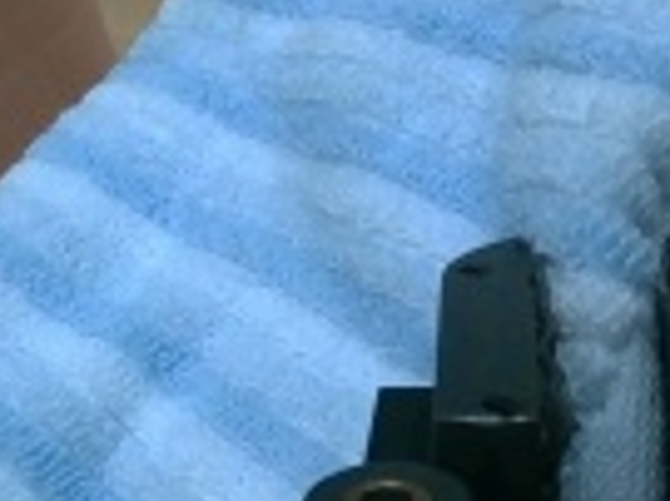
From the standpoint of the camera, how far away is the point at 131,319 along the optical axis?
12.8 cm

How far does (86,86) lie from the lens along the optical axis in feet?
1.031

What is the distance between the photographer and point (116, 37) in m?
0.360

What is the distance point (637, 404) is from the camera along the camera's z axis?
0.091m

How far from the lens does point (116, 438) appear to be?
117 millimetres
